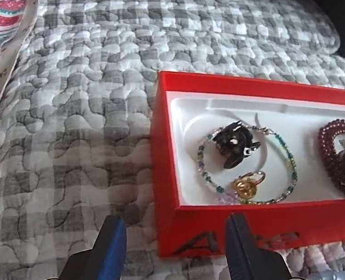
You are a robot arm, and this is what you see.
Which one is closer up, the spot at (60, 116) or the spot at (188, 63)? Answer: the spot at (60, 116)
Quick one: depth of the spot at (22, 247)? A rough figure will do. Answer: 0.17m
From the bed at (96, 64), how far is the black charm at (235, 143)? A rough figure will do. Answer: 0.15m
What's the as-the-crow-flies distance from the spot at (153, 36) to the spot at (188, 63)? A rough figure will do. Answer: 0.05m
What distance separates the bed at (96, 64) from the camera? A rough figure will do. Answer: 0.28m
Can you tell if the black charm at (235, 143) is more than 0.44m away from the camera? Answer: no
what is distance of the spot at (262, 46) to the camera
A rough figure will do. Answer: 0.36m
